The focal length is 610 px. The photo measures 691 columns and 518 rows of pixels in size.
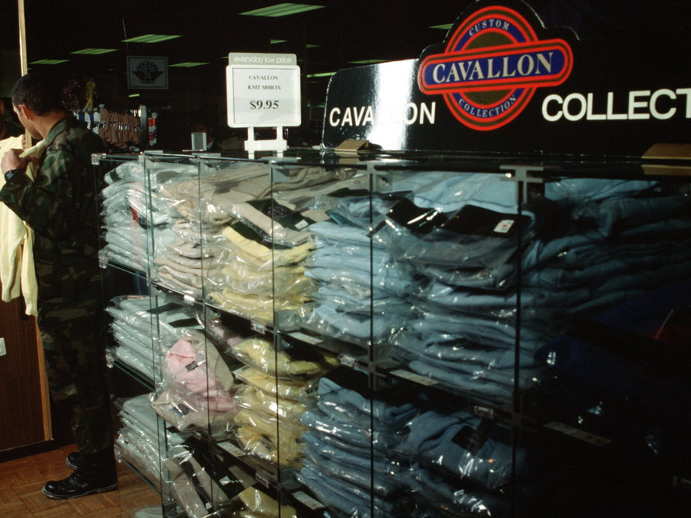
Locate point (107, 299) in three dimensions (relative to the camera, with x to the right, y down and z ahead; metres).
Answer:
(-1.16, 0.20, 2.98)

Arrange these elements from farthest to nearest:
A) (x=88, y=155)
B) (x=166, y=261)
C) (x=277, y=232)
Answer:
(x=88, y=155)
(x=166, y=261)
(x=277, y=232)

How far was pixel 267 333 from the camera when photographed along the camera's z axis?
171 cm

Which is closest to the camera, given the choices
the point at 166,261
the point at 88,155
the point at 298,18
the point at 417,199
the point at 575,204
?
the point at 575,204

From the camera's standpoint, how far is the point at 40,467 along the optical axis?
354 centimetres

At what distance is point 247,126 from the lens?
2359 millimetres

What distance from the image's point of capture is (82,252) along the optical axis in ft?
10.1

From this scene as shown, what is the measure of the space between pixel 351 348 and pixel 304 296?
0.90 feet

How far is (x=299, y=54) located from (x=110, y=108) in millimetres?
6944

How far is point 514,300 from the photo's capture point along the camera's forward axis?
3.61 ft

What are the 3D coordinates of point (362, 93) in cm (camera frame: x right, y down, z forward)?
(6, -54, 199)

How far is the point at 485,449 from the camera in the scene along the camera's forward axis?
1175 mm

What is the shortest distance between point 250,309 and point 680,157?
1.18 meters

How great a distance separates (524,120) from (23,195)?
7.55 ft

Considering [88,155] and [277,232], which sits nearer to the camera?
[277,232]

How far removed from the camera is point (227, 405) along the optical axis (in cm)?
207

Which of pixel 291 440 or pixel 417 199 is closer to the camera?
pixel 417 199

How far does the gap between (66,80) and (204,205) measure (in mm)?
3812

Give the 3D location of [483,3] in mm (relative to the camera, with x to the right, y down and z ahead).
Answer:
(337, -624, 1486)

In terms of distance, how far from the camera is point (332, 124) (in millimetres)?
2164

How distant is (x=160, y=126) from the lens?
457 cm

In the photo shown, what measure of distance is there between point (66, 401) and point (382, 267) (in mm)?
2460

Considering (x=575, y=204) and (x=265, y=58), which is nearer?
(x=575, y=204)
